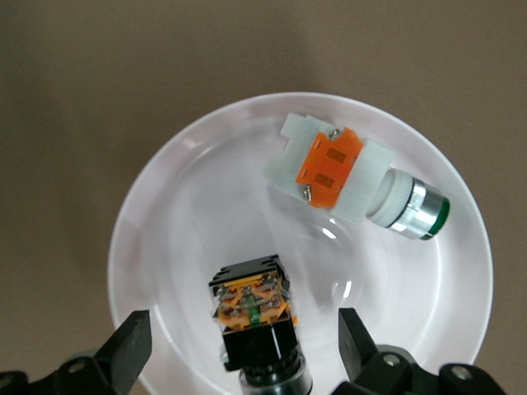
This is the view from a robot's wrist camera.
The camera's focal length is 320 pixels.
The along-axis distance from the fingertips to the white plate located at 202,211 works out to 1.0 centimetres.
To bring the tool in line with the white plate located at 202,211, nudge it left.
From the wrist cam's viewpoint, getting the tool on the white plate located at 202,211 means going up.
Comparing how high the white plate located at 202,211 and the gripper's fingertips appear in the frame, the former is higher.
